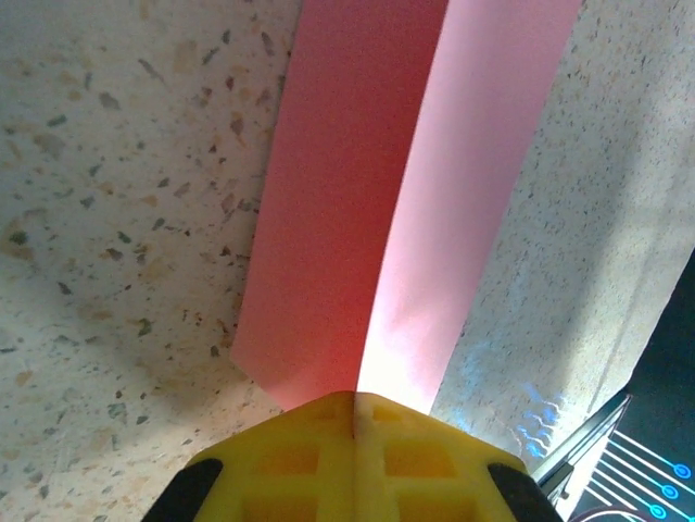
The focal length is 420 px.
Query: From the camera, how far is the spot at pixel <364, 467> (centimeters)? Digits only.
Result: 6.2
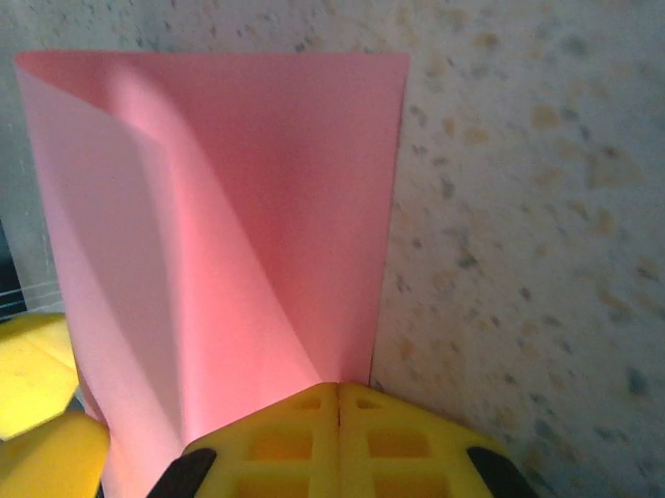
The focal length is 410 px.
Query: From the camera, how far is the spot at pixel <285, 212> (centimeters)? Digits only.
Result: 8.6
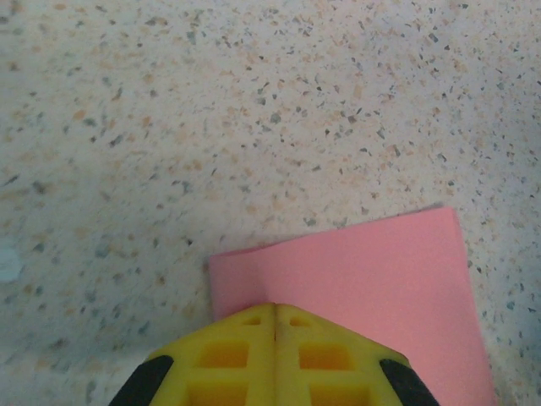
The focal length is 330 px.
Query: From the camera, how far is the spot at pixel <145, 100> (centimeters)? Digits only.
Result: 9.4
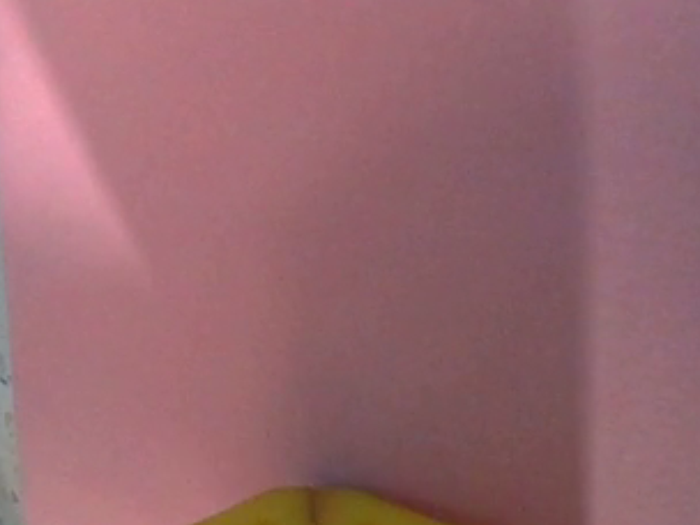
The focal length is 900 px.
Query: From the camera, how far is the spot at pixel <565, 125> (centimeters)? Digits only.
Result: 7.3
